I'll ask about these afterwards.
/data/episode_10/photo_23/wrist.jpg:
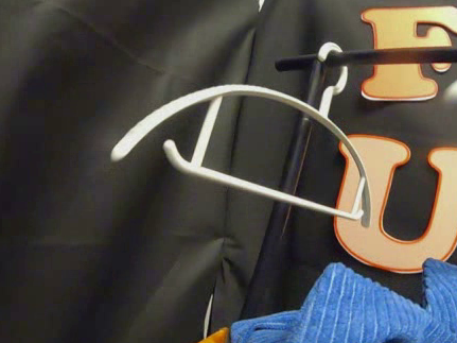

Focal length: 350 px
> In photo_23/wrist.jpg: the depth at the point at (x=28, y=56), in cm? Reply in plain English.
Roughly 36.4 centimeters.
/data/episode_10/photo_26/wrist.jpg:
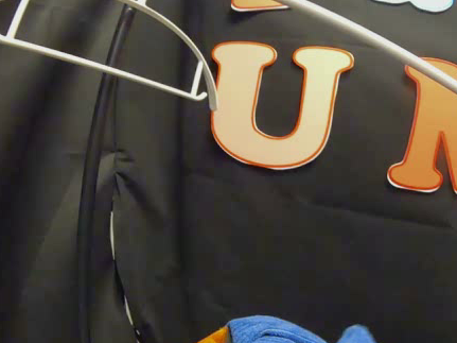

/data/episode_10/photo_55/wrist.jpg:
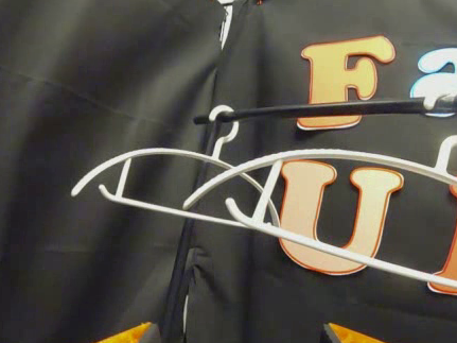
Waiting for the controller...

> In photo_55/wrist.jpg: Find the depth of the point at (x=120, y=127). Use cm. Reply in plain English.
The point at (x=120, y=127) sits about 78.3 centimeters away.
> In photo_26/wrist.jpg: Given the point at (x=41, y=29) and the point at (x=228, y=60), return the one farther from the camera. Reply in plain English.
The point at (x=228, y=60) is the farther one.
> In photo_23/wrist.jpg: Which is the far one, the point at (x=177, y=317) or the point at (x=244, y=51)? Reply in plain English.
That would be the point at (x=244, y=51).
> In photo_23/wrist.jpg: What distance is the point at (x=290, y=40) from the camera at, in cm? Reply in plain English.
About 84.1 centimeters.
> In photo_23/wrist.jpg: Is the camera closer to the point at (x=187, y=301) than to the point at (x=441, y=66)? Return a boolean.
false
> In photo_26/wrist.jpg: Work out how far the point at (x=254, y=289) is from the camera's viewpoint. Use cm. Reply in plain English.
Looks like 71.6 centimeters.
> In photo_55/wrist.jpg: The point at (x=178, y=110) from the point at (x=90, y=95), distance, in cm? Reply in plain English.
32.7 centimeters
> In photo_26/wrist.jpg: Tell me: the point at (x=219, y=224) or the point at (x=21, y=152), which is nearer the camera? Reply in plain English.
The point at (x=21, y=152) is in front.
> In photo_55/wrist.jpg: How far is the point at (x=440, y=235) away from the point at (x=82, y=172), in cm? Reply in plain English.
Approximately 78.4 centimeters.
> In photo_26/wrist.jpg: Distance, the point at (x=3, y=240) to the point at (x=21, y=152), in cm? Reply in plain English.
My estimate is 20.3 centimeters.
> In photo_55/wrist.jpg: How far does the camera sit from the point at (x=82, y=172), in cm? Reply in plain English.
That's 69.2 centimeters.
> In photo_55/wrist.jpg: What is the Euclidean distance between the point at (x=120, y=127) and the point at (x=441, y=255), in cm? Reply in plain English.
I'd say 79.8 centimeters.
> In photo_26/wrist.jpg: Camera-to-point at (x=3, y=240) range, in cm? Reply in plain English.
I'd estimate 55.3 centimeters.
